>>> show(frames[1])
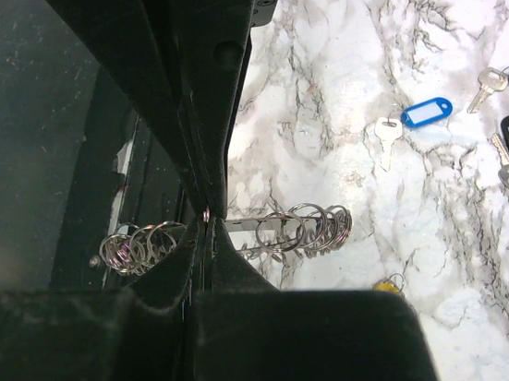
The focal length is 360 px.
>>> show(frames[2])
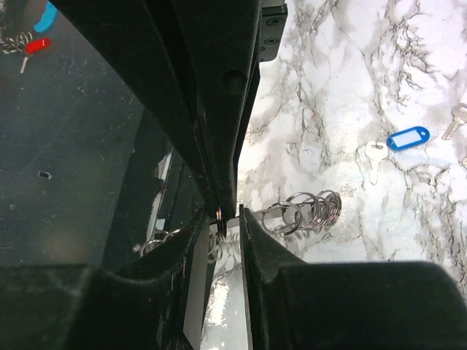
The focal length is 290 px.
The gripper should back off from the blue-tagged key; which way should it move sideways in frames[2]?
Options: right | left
left
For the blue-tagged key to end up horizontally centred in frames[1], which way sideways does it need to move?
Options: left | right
left
